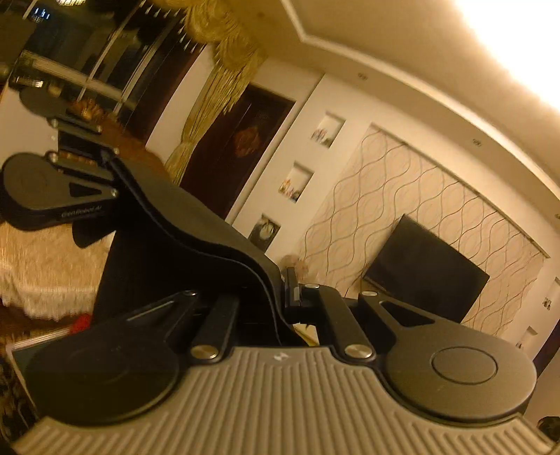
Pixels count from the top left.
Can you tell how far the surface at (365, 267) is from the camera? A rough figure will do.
8 ft
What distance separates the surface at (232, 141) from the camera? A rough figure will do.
10 ft
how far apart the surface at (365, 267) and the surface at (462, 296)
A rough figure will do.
3 ft
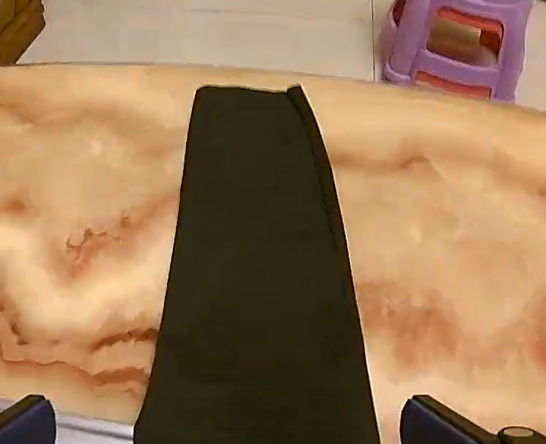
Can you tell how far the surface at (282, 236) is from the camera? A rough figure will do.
1 ft
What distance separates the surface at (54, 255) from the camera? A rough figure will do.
1 ft
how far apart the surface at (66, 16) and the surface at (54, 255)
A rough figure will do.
4 ft
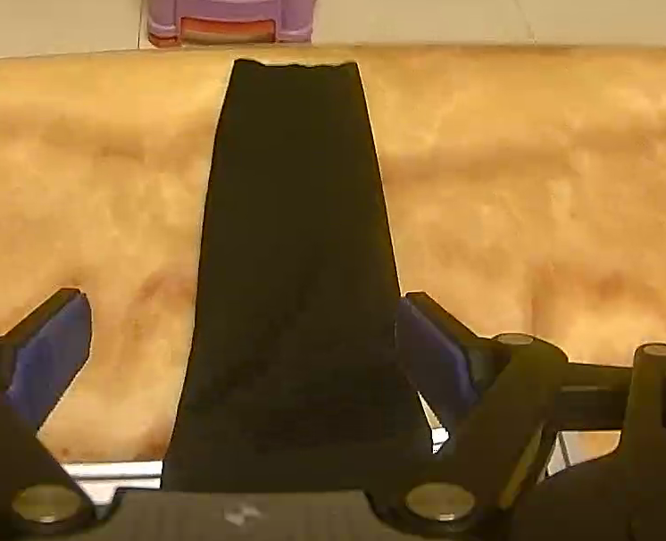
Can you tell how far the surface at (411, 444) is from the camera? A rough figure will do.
1 ft
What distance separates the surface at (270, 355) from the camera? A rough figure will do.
1 ft
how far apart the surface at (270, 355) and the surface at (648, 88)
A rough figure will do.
1 ft
